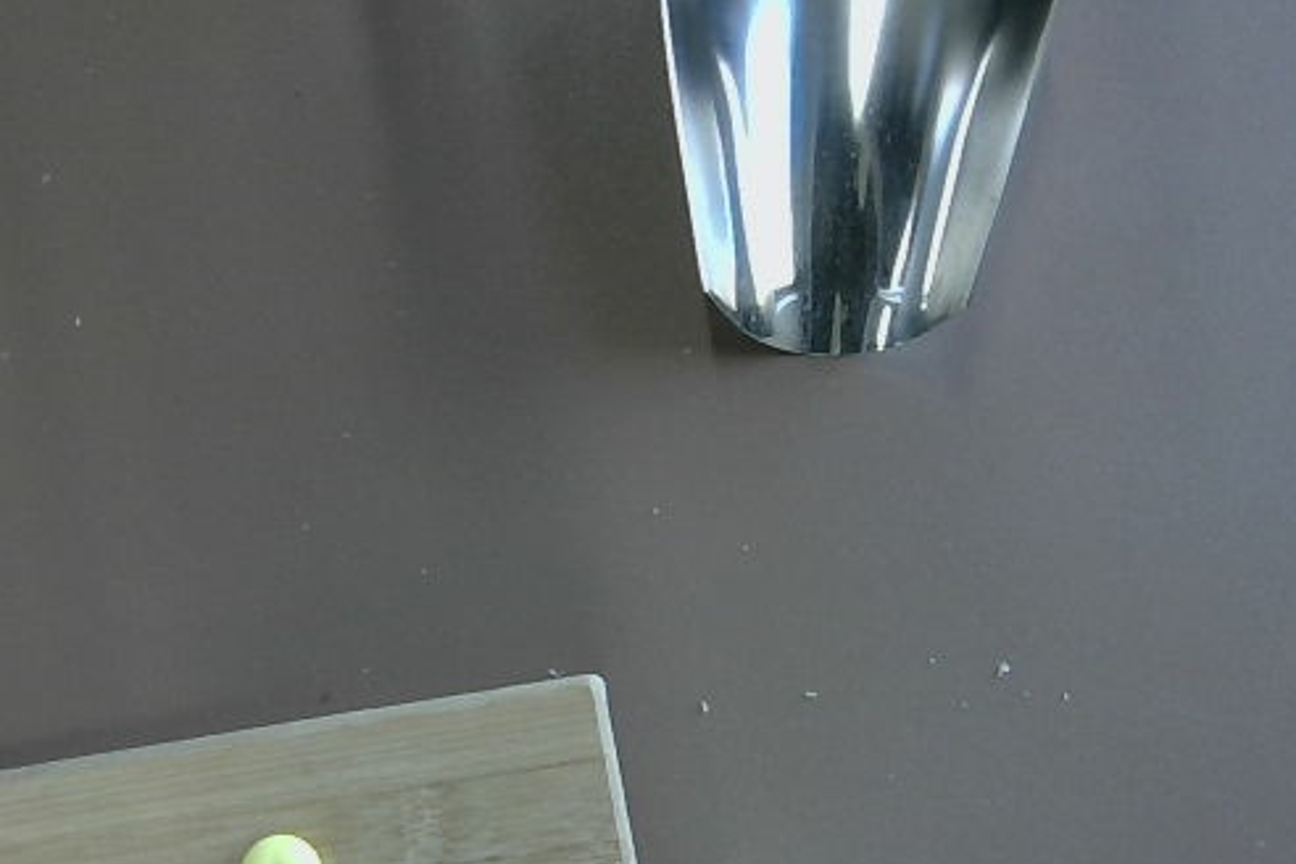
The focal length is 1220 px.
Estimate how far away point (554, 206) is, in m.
0.337
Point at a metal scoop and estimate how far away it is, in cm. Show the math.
Position in the image: (854, 11)
Endpoints: (675, 111), (1023, 111)
Apparent size = 1023 - 675 = 348 px
True size ≈ 8.7 cm
Depth = focal length * true size / apparent size = 1220 * 8.7 / 348 = 30.5 cm
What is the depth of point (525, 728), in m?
0.324
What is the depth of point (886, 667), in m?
0.329
